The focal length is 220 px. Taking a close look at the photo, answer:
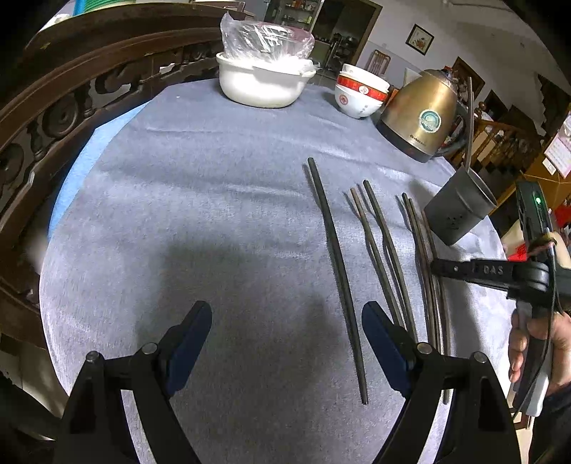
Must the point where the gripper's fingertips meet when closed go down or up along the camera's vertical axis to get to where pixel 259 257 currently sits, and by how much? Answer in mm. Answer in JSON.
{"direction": "up", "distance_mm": 25}

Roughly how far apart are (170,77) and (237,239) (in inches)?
18.34

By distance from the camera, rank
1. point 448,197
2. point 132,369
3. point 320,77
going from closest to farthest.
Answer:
1. point 132,369
2. point 448,197
3. point 320,77

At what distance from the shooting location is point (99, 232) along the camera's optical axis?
0.139 meters

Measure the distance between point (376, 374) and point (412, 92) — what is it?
49.7cm

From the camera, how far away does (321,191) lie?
8.94 inches

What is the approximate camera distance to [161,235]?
0.157 m

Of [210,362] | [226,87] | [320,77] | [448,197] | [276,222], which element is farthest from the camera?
[320,77]

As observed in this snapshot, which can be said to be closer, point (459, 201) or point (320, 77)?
point (459, 201)

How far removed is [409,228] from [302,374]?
21.7 cm

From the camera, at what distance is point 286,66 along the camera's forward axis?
0.252 meters

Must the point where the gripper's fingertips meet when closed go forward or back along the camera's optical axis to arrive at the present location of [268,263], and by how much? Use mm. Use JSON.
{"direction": "forward", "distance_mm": 41}

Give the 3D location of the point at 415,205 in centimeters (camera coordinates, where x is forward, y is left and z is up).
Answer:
(28.6, -19.8, 6.0)

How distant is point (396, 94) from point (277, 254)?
487 millimetres

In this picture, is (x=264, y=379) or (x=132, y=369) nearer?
(x=132, y=369)

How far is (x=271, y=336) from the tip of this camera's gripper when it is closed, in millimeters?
31

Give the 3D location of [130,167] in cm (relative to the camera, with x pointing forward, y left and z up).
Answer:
(18.2, 16.5, 8.3)

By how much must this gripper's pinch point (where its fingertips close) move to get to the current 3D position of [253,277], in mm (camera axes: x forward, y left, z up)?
(31, 23, 11)

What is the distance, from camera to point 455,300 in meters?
0.208

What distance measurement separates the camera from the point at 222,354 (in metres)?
0.126

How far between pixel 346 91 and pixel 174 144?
36.2 centimetres

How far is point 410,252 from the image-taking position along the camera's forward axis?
0.223m

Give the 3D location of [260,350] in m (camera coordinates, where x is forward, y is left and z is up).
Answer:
(0.134, 0.016, -0.071)

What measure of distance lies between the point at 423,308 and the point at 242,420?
19.6 centimetres

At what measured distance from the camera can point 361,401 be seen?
0.418ft

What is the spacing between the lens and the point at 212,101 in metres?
0.304

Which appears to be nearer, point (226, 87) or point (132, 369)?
point (132, 369)
